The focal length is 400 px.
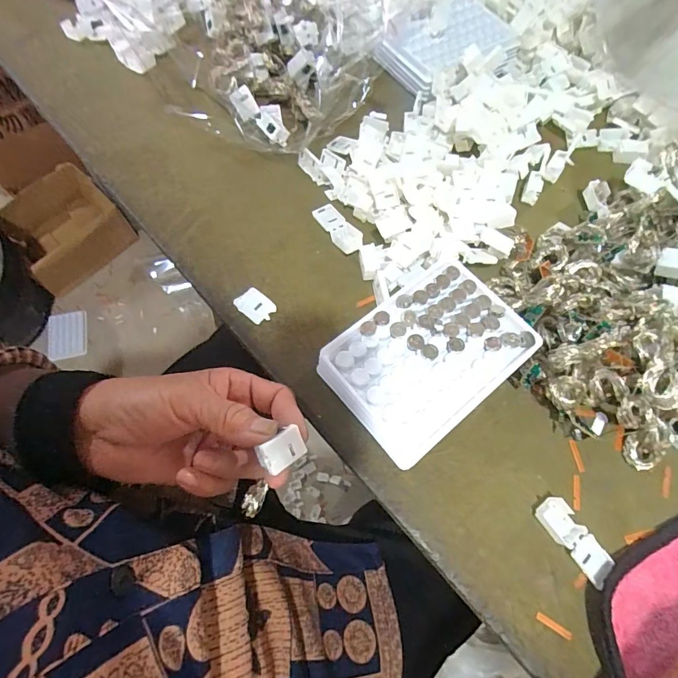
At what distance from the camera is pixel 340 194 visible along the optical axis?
0.351 metres

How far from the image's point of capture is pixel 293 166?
1.230ft

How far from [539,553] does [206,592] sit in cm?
21.6

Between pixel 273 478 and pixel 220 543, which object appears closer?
pixel 273 478

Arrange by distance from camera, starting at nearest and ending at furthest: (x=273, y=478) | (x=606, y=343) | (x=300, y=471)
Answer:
(x=273, y=478) < (x=606, y=343) < (x=300, y=471)

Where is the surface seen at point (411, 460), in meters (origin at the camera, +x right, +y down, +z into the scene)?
(0.048, 0.080, 0.263)

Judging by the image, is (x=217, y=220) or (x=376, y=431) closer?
(x=376, y=431)

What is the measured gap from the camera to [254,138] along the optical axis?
1.216 ft

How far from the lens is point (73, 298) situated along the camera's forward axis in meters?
1.110

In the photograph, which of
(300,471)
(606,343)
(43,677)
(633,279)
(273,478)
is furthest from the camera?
(300,471)

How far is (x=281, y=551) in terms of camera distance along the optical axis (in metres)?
0.352

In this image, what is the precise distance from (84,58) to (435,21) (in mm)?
376

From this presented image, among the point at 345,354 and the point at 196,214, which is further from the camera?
the point at 196,214

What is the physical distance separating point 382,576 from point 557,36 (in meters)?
0.592

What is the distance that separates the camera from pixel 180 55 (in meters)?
0.416

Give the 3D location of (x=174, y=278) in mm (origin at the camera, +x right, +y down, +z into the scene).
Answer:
(-458, -168, 1121)

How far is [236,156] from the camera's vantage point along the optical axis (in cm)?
37.5

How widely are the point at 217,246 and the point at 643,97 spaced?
16.79 inches

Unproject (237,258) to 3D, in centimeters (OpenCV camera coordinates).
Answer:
(-8.4, -6.7, 33.3)

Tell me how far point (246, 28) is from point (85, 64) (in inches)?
7.43

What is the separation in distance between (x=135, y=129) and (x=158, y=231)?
133mm

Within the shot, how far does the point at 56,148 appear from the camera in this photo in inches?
41.41

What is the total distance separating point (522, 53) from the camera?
0.432 meters
